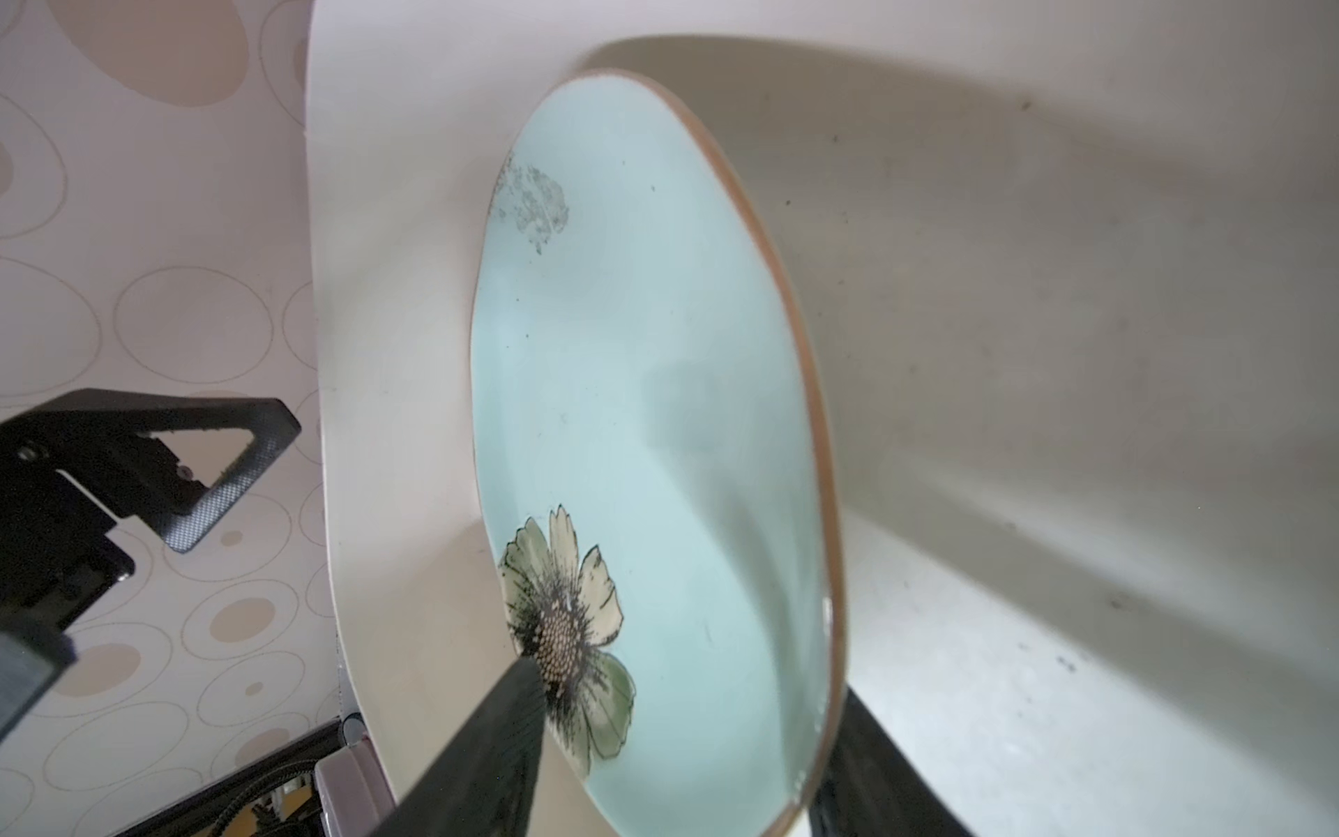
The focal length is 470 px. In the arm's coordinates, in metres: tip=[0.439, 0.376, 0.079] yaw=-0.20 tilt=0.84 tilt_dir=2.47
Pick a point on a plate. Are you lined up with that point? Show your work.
Plate: at (657, 498)
Where the gripper would land if lowered vertically: (797, 589)
Error right in the picture ≈ -0.028 m
Error up in the picture ≈ 0.025 m
Picture right, in the arm's axes = (cos(yaw), sin(yaw)) = (cos(-0.20), sin(-0.20)) = (0.980, -0.199)
Picture up, in the arm's axes = (-sin(yaw), cos(yaw)) = (0.199, 0.980)
Move = error right * picture right + error up * picture up = -0.028 * (0.980, -0.199) + 0.025 * (0.199, 0.980) = (-0.022, 0.030) m
Goal = tip + move = (0.439, 0.376) + (-0.022, 0.030) = (0.417, 0.406) m
Length of the move = sqrt((-0.022)^2 + 0.030^2) = 0.037 m
Lined up (within 0.02 m)? 0.037 >= 0.02, so no
